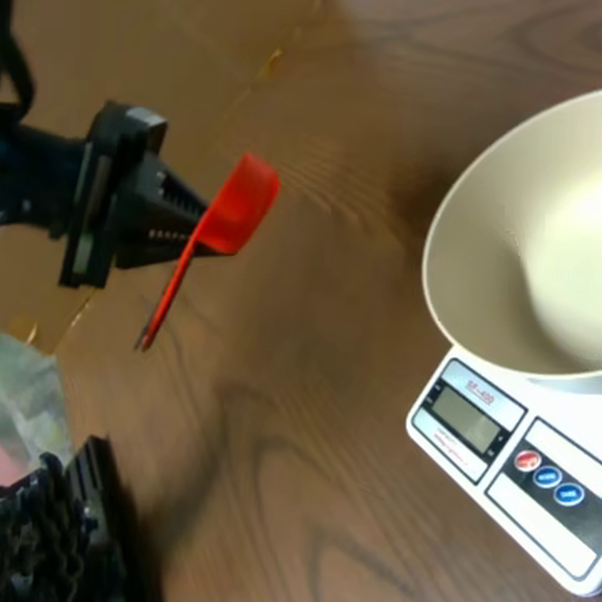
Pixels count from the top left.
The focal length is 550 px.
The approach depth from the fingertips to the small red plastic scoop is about 0.234m.
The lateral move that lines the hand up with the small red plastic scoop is 0.049m left.
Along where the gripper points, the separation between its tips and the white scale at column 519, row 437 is 0.183m.
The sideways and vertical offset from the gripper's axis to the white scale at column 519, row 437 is 0.111m right and 0.133m down.
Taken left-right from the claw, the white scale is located 0.111m right.
